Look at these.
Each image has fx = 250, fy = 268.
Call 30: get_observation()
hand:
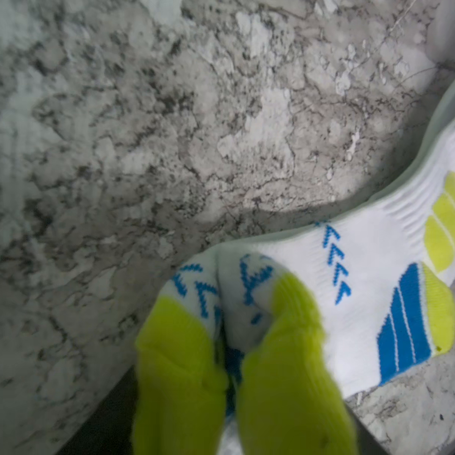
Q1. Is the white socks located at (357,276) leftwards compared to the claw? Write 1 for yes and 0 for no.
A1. 0

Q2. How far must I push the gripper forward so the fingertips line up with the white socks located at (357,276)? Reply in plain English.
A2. Close to 3cm.

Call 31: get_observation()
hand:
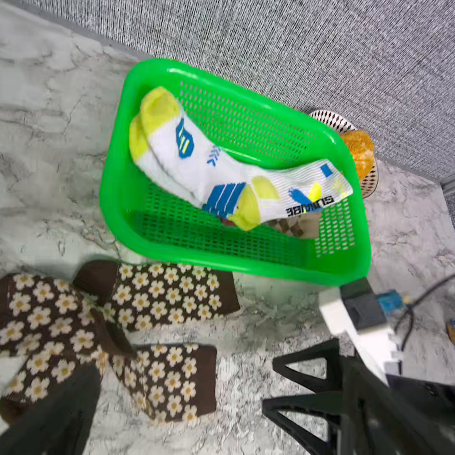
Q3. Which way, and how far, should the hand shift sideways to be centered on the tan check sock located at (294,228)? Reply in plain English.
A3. Roughly 13cm to the right.

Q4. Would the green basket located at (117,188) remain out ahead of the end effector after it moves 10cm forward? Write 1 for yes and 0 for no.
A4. 1

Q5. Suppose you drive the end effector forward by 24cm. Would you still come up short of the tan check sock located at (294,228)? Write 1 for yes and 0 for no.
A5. 1

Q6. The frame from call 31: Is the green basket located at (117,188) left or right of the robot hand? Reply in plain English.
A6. Going by the photo, left.

